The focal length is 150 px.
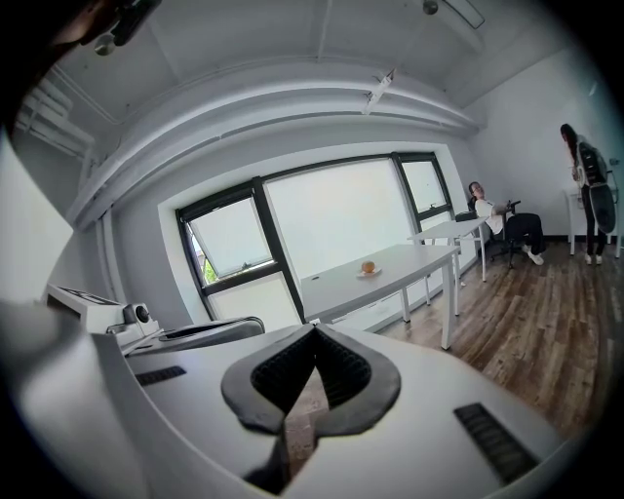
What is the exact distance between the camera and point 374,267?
0.750 metres

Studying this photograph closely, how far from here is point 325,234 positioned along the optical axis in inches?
57.87

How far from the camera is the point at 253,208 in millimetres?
1366

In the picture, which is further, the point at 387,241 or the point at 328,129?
the point at 387,241

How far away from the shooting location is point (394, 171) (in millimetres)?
1553

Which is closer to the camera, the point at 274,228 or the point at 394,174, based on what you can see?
the point at 274,228

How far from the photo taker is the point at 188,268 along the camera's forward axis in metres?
1.160

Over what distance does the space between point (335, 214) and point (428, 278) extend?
1.382 metres

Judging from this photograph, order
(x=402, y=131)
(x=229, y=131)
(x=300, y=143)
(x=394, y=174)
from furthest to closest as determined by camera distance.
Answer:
(x=394, y=174)
(x=402, y=131)
(x=300, y=143)
(x=229, y=131)

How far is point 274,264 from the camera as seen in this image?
1318 millimetres

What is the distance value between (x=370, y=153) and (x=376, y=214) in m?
0.704

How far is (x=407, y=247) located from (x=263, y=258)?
1341 mm

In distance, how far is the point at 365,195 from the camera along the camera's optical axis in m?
1.527

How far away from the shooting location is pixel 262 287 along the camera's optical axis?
4.524ft

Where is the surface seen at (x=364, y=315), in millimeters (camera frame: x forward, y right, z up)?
(1423, 532, -709)

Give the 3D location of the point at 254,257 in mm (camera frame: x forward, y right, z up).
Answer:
(1498, -623, -104)

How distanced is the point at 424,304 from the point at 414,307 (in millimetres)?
119

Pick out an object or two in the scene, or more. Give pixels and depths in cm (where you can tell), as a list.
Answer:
- table [391, 276]: 61.9 cm
- standing person [586, 170]
- seated person [499, 219]
